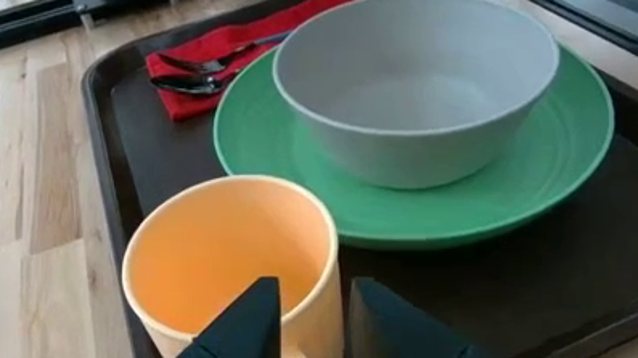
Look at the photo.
**How far is the red napkin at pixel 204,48 from where the fingertips are?
(A) 17.6 inches
(B) 26.7 inches
(C) 11.7 inches**
(A) 17.6 inches

**Compute the distance between the fingertips and the cup at pixel 245,227.
(A) 3.6 inches
(B) 5.6 inches**
(B) 5.6 inches

